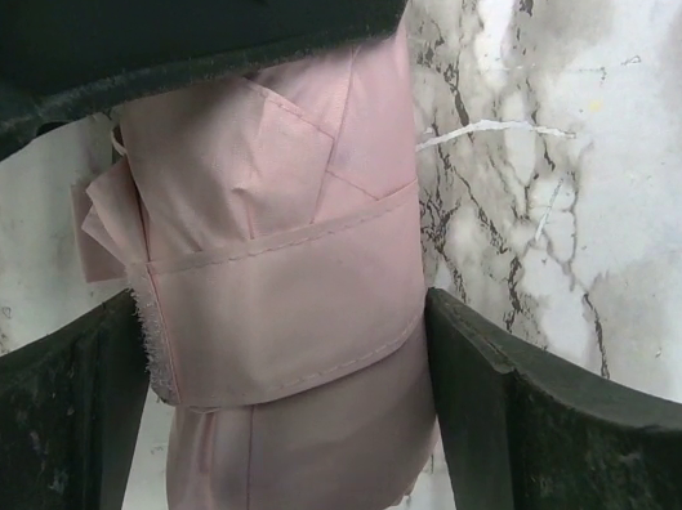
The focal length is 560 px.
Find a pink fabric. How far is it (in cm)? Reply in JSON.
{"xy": [249, 213], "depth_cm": 10.4}
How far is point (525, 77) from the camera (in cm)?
15.1
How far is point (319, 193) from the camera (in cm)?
10.8
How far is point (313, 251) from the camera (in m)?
0.11
